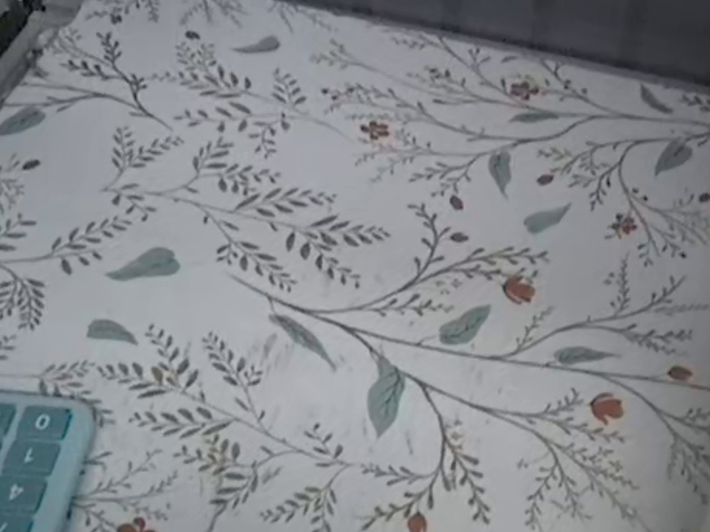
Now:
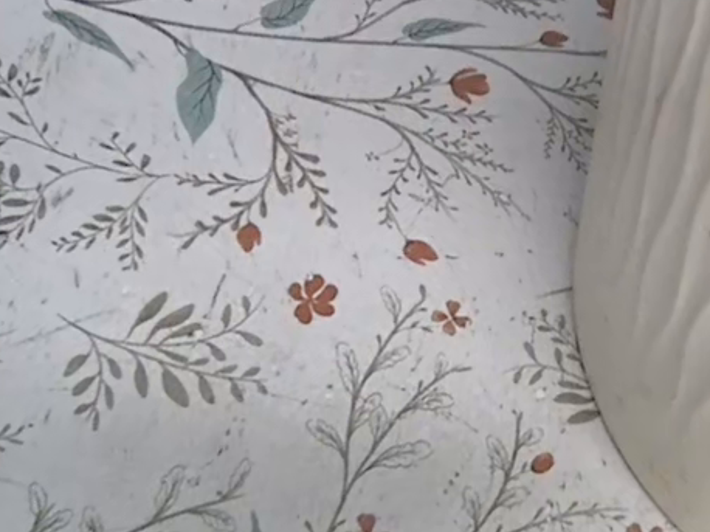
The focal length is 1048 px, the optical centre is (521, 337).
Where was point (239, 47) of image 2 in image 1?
[421, 358]
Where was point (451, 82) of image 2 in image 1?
[592, 404]
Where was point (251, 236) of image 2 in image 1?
[419, 524]
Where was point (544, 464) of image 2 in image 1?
out of view
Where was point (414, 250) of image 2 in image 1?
out of view
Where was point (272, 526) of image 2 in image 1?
out of view
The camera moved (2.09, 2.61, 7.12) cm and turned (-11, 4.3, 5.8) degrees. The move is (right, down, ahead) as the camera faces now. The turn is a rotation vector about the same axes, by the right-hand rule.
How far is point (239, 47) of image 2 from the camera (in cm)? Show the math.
Match in image 1: (421, 358)
Lens distortion: small, but non-square pixels can throw off triangulation
Estimated depth ~ 38.9 cm
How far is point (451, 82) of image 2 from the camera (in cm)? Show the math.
Match in image 1: (592, 404)
Lens distortion: small, but non-square pixels can throw off triangulation
Estimated depth ~ 39.5 cm
